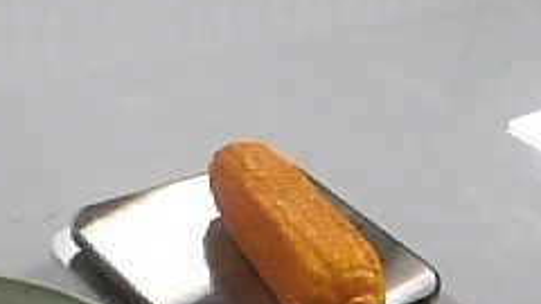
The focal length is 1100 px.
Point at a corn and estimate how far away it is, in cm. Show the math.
Pixel: (303, 246)
Edge pixels: (255, 267), (335, 208)
Size in the image = sqrt((335 - 255)^2 + (267 - 208)^2) = 99 px
Real size: about 4.4 cm
Depth = focal length * real size / size in the image = 1100 * 4.4 / 99 = 48.9 cm
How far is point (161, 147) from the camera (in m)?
0.680
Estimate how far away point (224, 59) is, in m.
0.794
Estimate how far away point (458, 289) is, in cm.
58.9
